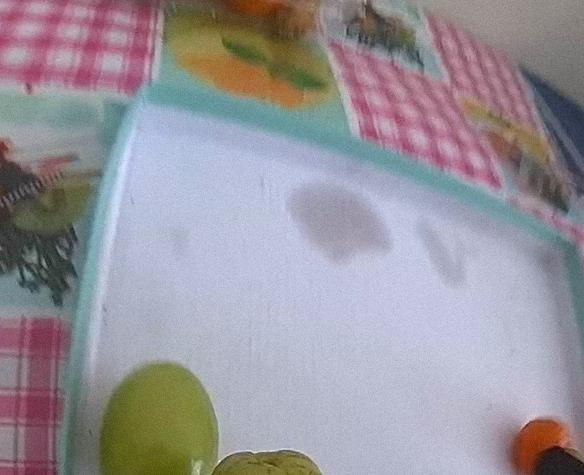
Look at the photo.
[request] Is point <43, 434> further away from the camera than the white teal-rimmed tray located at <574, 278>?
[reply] no
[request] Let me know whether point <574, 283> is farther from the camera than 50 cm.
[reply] no
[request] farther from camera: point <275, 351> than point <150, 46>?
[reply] no
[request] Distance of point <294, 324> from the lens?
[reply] 21.1 cm
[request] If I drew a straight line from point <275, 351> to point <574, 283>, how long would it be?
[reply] 21.9 cm
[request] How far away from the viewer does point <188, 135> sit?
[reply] 23.6 cm
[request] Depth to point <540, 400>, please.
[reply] 25.9 cm
